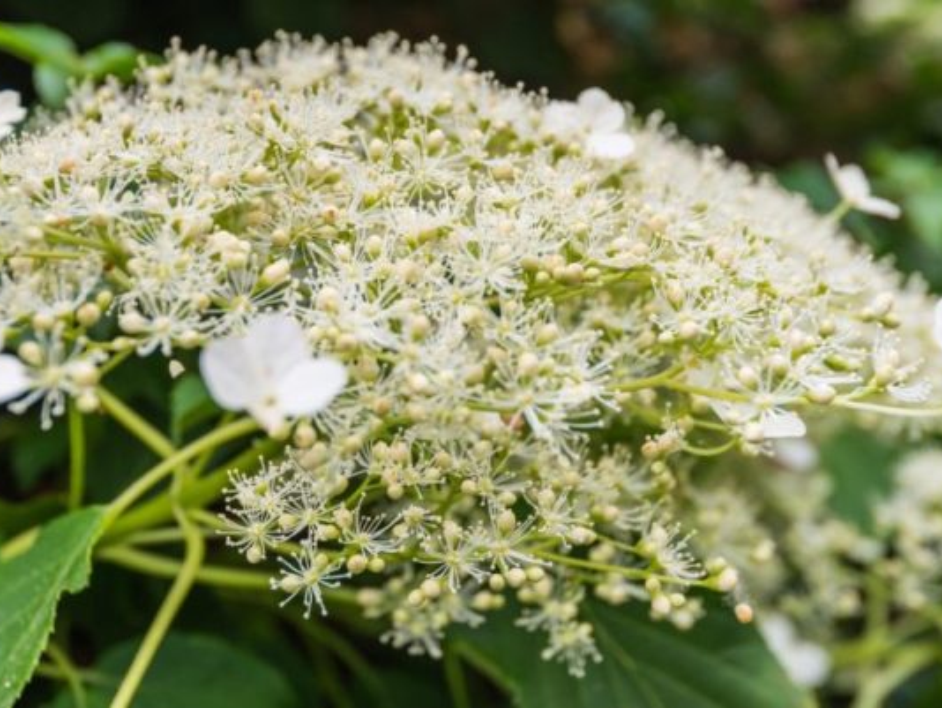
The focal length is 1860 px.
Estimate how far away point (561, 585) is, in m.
0.35
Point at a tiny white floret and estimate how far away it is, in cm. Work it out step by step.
Position in the image: (270, 373)
Endpoints: (200, 361), (344, 384)
Span in the image = sqrt((344 - 200)**2 + (384 - 361)**2) = 146 px
Physical span ~ 2.2 cm
Distance from the camera = focal length * physical span / span in the image = 1860 * 2.2 / 146 = 28.0 cm
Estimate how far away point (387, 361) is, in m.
0.31
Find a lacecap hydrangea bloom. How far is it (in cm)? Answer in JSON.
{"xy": [426, 320], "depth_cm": 30.5}
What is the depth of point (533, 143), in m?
0.37
